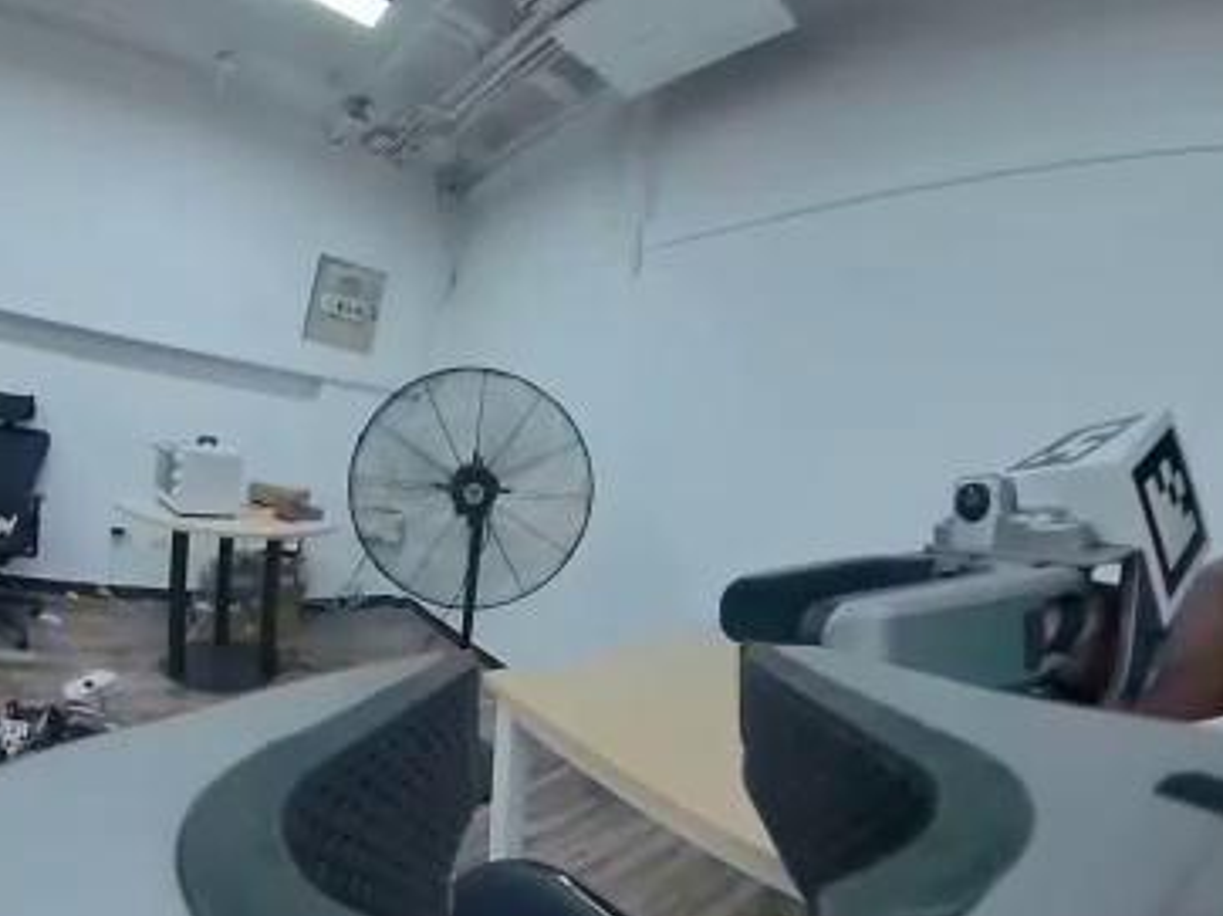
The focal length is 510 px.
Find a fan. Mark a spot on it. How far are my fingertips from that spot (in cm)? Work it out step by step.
Where the fingertips would meet: pixel (645, 651), depth ≈ 11.0 cm
Fan: pixel (471, 481), depth ≈ 164.5 cm
Ahead = object depth - fingertip depth = 164.5 - 11.0 = 153.5 cm
Right of the fingertips ≈ -46.9 cm
Down from the fingertips ≈ 16.1 cm
Total distance = √(ahead² + right² + down²) = √(153.5² + (-46.9)² + 16.1²) = 161.3 cm
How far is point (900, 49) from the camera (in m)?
1.546
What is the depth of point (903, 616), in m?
0.108
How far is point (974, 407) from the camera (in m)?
1.302
